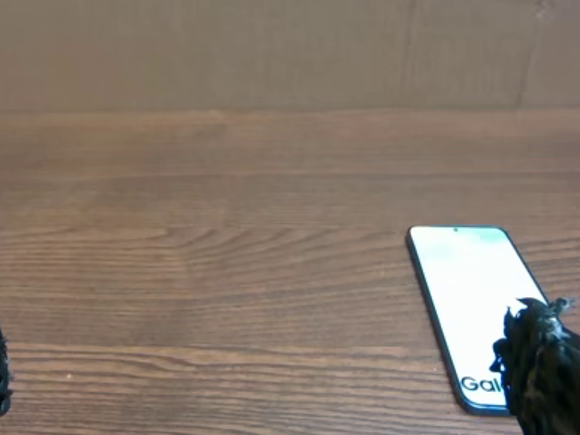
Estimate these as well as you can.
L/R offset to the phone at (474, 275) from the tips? 16.2cm to the right
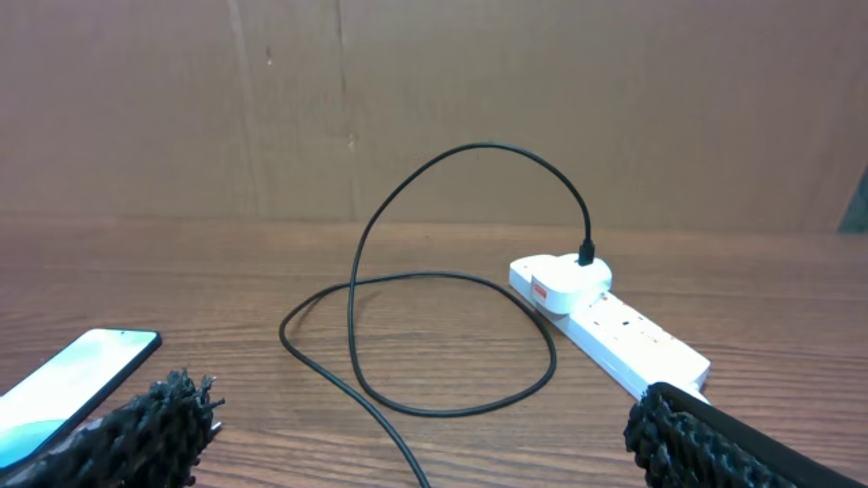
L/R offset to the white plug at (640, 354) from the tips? 16.1cm to the right
